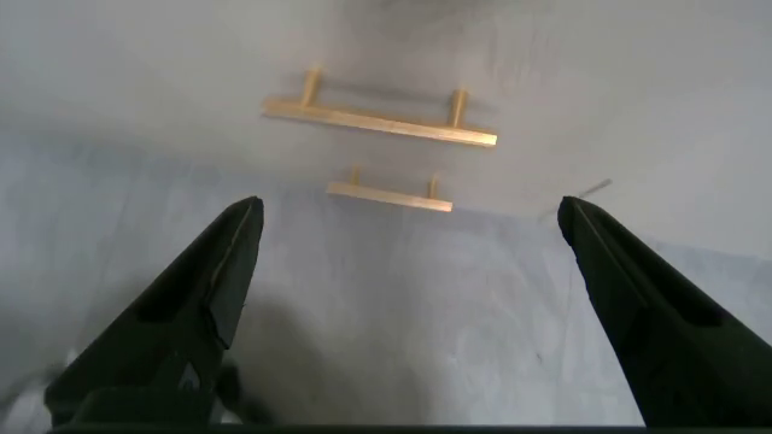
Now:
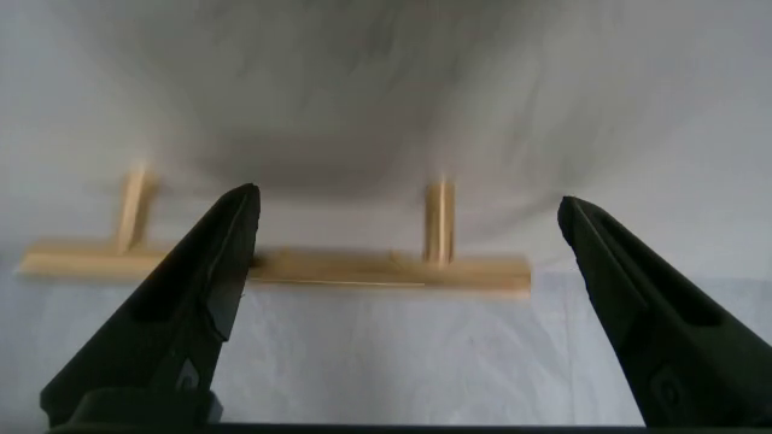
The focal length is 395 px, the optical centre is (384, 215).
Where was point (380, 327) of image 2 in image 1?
[417, 254]
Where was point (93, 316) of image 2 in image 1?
[206, 215]
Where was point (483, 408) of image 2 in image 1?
[489, 329]
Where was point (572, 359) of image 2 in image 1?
[569, 304]
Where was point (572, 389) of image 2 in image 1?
[565, 328]
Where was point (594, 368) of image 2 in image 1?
[586, 314]
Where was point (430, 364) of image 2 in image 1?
[451, 289]
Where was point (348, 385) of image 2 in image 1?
[385, 294]
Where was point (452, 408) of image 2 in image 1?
[464, 325]
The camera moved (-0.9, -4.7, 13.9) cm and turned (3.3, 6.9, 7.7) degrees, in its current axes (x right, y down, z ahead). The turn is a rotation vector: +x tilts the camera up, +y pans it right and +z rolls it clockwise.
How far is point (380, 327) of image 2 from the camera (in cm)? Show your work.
Same point in image 1: (417, 254)
Lens distortion: small
With the camera's turn undone = (417, 254) rotated by (-3.3, -6.9, -7.7) degrees = (376, 275)
Disparity in y = 275 − 327 = -52 px
Pixels from centre = 275 − 215 = 60 px
Depth = (focal length × move down − pixels from centre × move ahead) ÷ disparity = (395 × (-4.7) − 60 × 13.9) ÷ (-52) = (-1856.5 − 834) ÷ (-52) = -2690.5 ÷ (-52) = 51.7 cm
